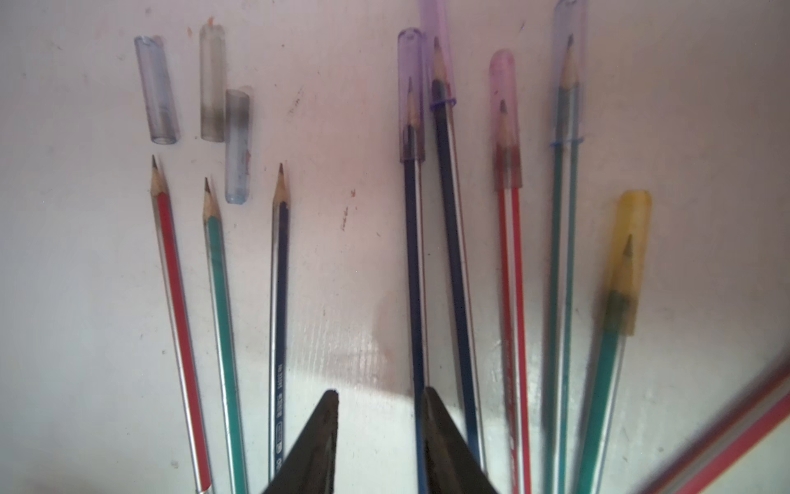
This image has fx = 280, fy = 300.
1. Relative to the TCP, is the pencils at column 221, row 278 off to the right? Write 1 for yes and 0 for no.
0
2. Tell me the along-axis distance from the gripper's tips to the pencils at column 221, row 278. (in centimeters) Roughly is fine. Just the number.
6
